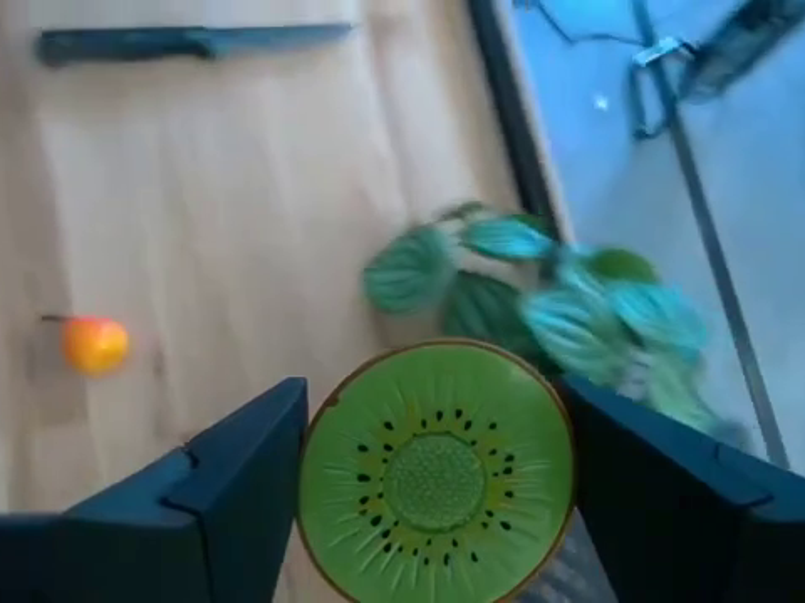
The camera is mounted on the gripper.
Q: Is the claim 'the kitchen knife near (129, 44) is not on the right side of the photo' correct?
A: yes
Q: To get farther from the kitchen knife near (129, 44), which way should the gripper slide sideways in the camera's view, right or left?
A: right
